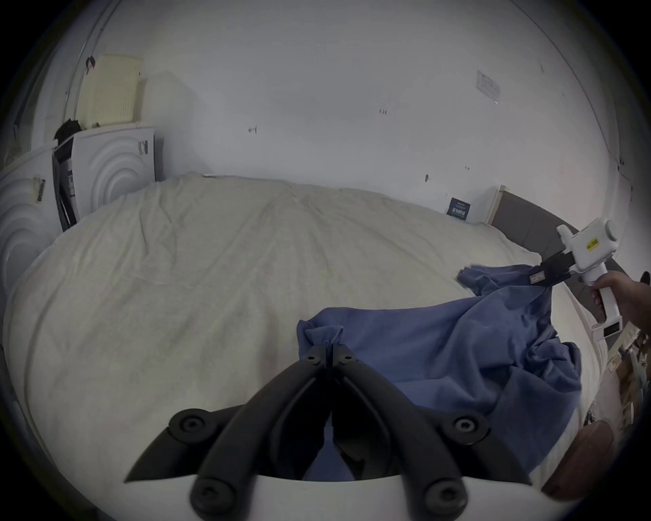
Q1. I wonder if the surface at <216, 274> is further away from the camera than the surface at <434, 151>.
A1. No

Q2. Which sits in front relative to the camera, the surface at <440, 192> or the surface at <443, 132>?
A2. That's the surface at <443, 132>.

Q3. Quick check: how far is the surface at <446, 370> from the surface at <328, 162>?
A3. 98.7 centimeters or so.

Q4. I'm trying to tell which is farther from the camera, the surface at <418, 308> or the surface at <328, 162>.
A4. I think the surface at <328, 162>.

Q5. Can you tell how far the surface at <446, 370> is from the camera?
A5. Roughly 16.2 centimeters from the viewpoint.

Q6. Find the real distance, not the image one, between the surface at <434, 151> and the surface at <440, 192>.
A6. Around 24.8 centimeters.

